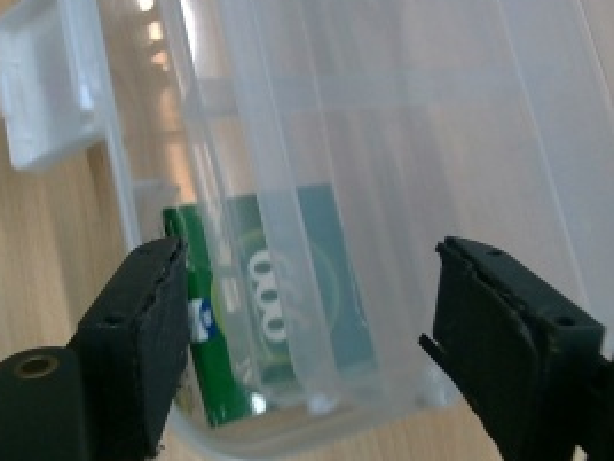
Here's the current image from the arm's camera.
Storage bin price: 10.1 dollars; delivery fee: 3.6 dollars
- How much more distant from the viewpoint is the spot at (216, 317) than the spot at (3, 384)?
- 123 mm
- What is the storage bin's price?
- 10.1 dollars
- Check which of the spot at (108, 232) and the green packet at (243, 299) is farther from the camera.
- The spot at (108, 232)
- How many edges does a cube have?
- Twelve
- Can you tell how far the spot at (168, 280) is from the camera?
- 86 mm
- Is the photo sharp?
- No, the photo looks soft and somewhat blurry.
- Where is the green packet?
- Inside the clear plastic box
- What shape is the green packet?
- It looks like a rectangular box.
